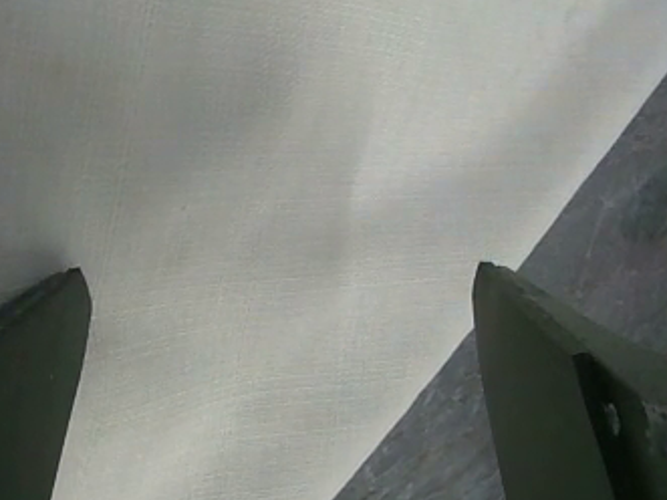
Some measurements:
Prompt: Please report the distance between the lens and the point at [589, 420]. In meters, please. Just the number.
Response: 0.10

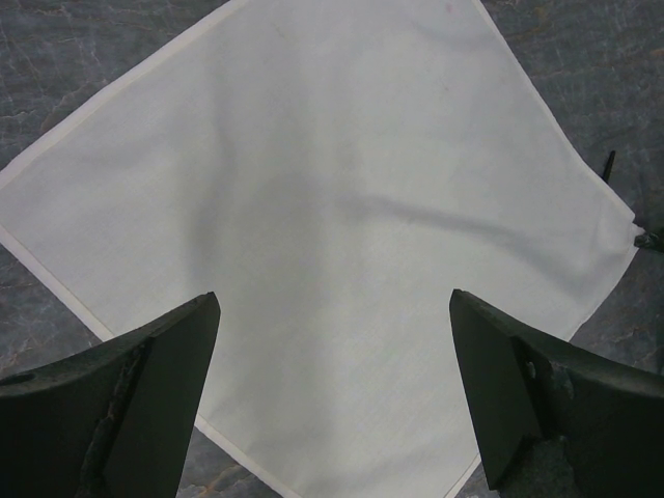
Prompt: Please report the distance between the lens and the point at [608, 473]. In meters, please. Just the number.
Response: 0.07

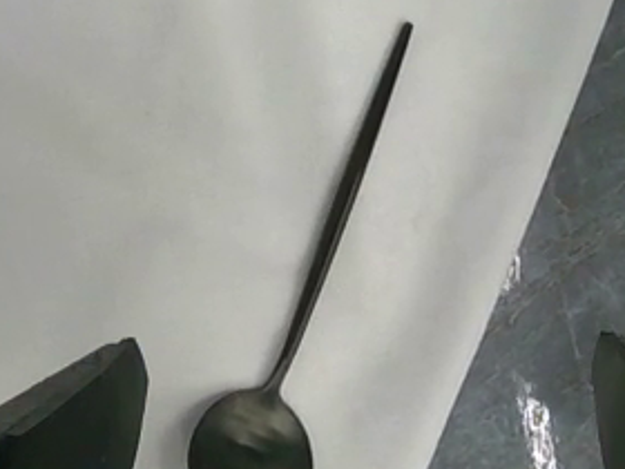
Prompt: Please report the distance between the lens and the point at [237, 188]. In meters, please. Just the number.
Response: 0.33

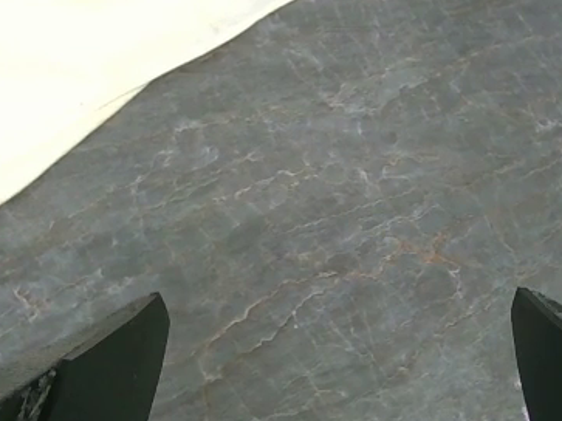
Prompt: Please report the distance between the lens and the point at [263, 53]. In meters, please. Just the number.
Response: 0.49

